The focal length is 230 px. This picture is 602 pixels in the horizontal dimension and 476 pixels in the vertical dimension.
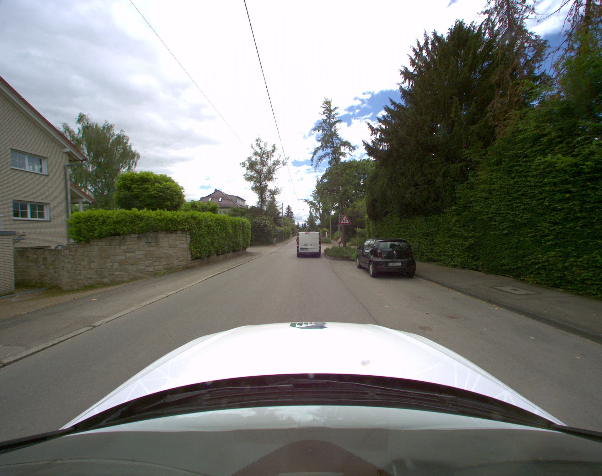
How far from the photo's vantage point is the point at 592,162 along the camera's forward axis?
14.9 ft

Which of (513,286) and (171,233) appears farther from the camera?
(171,233)

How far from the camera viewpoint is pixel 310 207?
4209cm

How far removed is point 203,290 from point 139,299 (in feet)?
5.27

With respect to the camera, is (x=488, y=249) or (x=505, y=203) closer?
(x=505, y=203)

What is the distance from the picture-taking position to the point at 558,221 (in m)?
5.26

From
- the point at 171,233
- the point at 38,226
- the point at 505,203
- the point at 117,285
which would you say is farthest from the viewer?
the point at 38,226

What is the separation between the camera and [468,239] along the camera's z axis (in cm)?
826

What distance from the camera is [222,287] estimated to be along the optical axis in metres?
7.25

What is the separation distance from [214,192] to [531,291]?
49.3 m

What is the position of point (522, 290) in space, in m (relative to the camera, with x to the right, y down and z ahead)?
(5.31, 1.30, 5.51)

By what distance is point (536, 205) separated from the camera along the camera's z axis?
571 cm

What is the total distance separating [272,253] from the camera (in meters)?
22.7

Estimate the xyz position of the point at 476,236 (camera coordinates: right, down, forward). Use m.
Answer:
(6.05, 0.01, 7.96)

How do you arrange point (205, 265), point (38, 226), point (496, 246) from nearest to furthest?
point (496, 246) < point (205, 265) < point (38, 226)

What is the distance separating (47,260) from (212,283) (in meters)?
12.8

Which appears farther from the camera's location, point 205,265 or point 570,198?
point 205,265

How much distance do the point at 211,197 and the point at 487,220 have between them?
153ft

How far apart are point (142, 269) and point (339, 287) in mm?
8561

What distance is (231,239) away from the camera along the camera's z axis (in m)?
17.2

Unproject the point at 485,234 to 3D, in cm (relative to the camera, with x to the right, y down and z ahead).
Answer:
(602, -7, 754)

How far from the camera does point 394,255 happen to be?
26.9 feet

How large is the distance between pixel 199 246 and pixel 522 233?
13173mm
